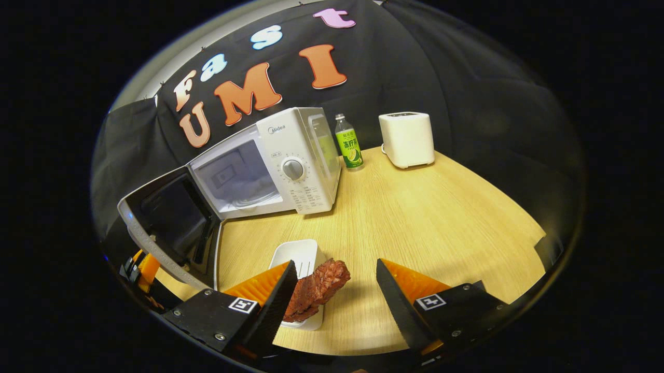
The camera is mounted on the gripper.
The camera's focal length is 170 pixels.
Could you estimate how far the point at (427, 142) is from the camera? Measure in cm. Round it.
37
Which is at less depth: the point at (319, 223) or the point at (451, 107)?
point at (319, 223)
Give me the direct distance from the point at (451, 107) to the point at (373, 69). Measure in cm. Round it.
41
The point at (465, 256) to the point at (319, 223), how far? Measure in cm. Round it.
28
